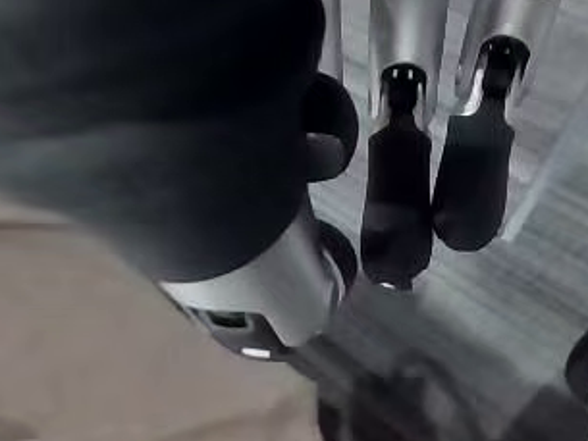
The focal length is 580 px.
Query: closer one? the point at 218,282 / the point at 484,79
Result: The point at 218,282 is the nearer one.
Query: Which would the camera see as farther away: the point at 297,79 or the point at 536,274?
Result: It's the point at 536,274.
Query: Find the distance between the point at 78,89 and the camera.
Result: Approximately 2.5 inches.
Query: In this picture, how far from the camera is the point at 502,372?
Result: The depth is 25.0 inches.
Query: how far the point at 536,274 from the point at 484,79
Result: Close to 21.3 inches.
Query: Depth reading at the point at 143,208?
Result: The camera is 3.0 inches from the point at 143,208.
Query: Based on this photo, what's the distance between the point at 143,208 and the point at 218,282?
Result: Around 0.9 inches.
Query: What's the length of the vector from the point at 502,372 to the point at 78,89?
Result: Close to 25.7 inches.
